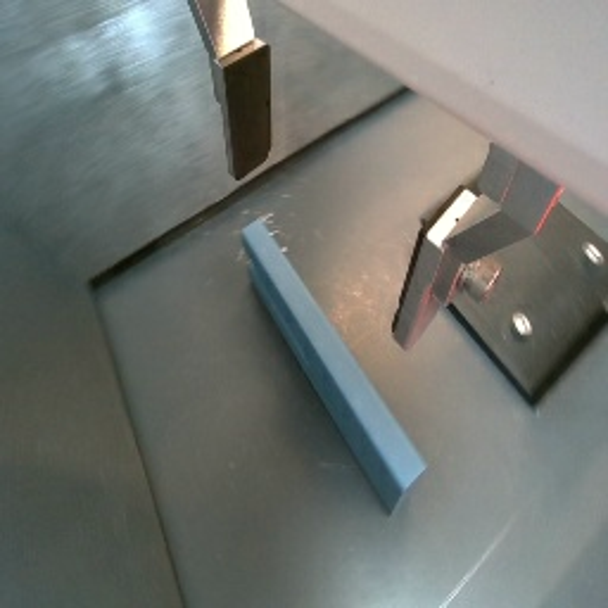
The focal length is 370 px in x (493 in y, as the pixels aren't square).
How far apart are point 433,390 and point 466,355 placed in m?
0.031

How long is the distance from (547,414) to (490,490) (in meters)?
0.054

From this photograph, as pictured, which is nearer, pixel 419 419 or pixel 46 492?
pixel 46 492

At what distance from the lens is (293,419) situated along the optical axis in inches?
8.91

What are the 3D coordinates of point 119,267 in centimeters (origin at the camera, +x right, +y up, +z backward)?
(-13.4, 2.2, -28.0)

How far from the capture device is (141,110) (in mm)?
273

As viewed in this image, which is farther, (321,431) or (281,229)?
(281,229)

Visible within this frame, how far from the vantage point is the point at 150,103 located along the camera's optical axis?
0.275 metres

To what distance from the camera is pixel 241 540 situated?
19.8cm

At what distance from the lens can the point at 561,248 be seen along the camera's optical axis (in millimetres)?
264

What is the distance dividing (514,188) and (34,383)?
0.222 m

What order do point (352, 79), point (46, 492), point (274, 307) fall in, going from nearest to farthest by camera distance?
point (46, 492), point (274, 307), point (352, 79)

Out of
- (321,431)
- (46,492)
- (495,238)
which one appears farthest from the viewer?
(321,431)

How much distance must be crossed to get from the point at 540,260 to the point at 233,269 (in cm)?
22.0

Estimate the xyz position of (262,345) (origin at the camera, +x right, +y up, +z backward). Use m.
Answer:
(-0.023, -0.020, -0.249)

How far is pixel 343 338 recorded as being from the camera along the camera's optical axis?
0.249 m

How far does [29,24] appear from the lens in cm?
24.5

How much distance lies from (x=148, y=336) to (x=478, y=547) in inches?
8.73

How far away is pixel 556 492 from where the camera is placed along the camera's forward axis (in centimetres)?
20.1

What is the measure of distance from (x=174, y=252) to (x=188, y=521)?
0.151m

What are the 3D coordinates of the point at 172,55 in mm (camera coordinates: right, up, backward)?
(-94, 142, -278)

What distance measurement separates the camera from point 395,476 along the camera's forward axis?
0.171 metres

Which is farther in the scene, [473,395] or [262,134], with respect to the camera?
[473,395]
